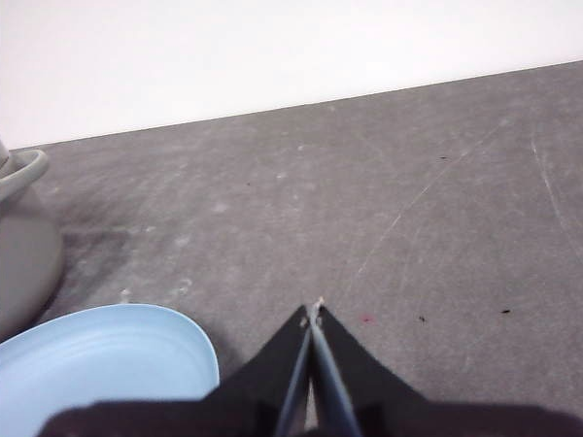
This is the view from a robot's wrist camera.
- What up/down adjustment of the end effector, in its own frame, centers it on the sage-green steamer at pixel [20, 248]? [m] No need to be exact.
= down 0.06
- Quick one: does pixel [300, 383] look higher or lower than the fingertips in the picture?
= Lower
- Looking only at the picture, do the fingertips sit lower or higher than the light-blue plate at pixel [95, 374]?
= Higher
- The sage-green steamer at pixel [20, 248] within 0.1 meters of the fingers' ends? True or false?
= False
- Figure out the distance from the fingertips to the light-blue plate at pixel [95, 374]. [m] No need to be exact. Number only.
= 0.23
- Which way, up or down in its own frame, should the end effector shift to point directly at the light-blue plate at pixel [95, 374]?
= down
